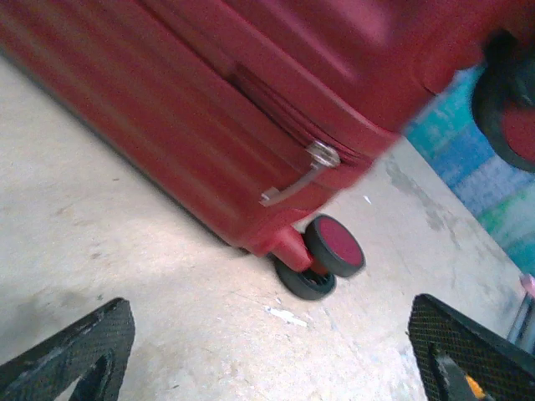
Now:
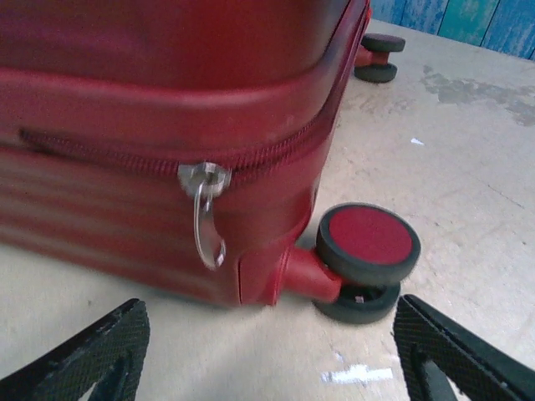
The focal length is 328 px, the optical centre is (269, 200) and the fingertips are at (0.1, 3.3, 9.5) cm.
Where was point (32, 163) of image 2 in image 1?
[217, 83]
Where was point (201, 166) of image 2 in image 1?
[327, 147]
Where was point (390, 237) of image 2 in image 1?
[351, 249]
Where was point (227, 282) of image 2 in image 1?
[253, 222]
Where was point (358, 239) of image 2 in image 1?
[334, 239]
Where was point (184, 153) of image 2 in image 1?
[324, 135]
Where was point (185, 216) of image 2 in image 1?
[276, 169]
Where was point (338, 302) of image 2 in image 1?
[297, 273]
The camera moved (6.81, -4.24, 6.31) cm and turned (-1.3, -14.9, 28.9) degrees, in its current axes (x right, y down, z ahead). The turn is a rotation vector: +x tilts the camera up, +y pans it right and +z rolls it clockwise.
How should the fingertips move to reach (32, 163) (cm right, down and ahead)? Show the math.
Match in image 1: (217, 83)
Lens distortion: small
Corrected for the turn = (217, 83) rotated by (1.3, 14.9, -28.9) degrees = (248, 96)
Shift in x = 248 - 32 = 216 px
Pixels from centre = 248 - 269 = -21 px
Depth = (focal length × move right - pixels from centre × move ahead) / shift = (328 × 6.81 - (-21) × 6.31) / 216 = (2233.68 - (-132.51)) / 216 = 2366.19 / 216 = 11.0 cm
Right of the camera = (x - centre x) × depth / focal length = (32 - 269) × 11.0 / 328 = -7.9 cm
Down from the camera = (y - centre y) × depth / focal length = (163 - 200) × 11.0 / 328 = -1.2 cm
Offset = (right, down, depth) - fingertips = (-7.9, -1.2, 11.0) - (0.1, 3.3, 9.5) = (-8.0, -4.5, 1.5) cm
Would the fingertips close on that exact spot? no
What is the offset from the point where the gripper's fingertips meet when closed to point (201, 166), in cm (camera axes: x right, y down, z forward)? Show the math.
Match in image 1: (327, 147)
Lens distortion: small
Corrected for the turn = (327, 147) rotated by (1.3, 14.9, -28.9) degrees = (379, 90)
Shift in x = 379 - 201 = 178 px
Pixels from centre = 379 - 269 = 110 px
Depth = (focal length × move right - pixels from centre × move ahead) / shift = (328 × 6.81 - 110 × 6.31) / 178 = (2233.68 - 694.1) / 178 = 1539.58 / 178 = 8.6 cm
Right of the camera = (x - centre x) × depth / focal length = (201 - 269) × 8.6 / 328 = -1.8 cm
Down from the camera = (y - centre y) × depth / focal length = (166 - 200) × 8.6 / 328 = -0.9 cm
Offset = (right, down, depth) - fingertips = (-1.8, -0.9, 8.6) - (0.1, 3.3, 9.5) = (-1.9, -4.2, -0.9) cm
Would the fingertips close on that exact spot? no
